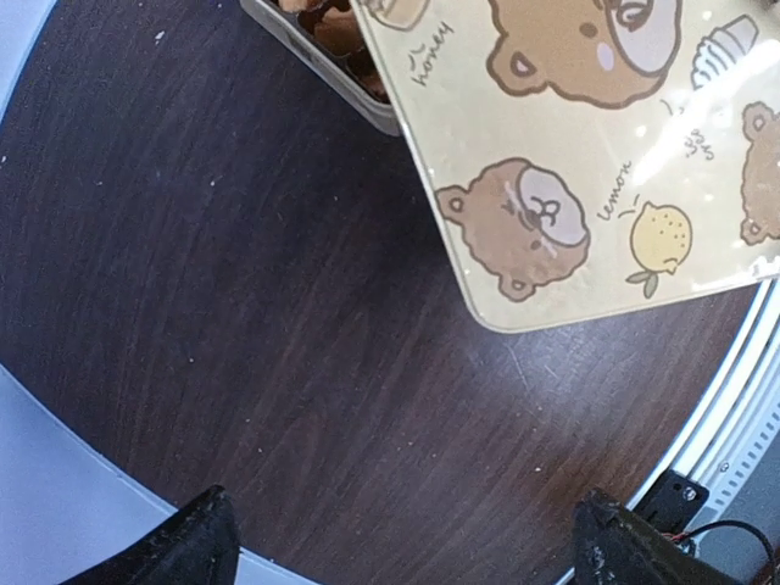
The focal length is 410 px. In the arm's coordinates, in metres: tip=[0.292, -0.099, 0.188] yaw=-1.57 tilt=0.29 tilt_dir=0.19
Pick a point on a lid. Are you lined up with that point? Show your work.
Lid: at (594, 139)
Going straight down, the gripper lands at: (419, 347)
Gap right in the image ≈ 0.065 m
Gap up in the image ≈ 0.106 m
Image right, in the arm's axes = (cos(yaw), sin(yaw)) = (cos(-1.57), sin(-1.57)) = (0.001, -1.000)
Image up, in the arm's axes = (-sin(yaw), cos(yaw)) = (1.000, 0.001)
Move = gap right × image right + gap up × image up = 0.065 × (0.001, -1.000) + 0.106 × (1.000, 0.001) = (0.106, -0.065) m
New position = tip + move = (0.292, -0.099) + (0.106, -0.065) = (0.398, -0.164) m
Distance to move = √(0.106² + (-0.065)²) = 0.124 m
Lined up (within 0.02 m)? 0.124 ≥ 0.02, so no
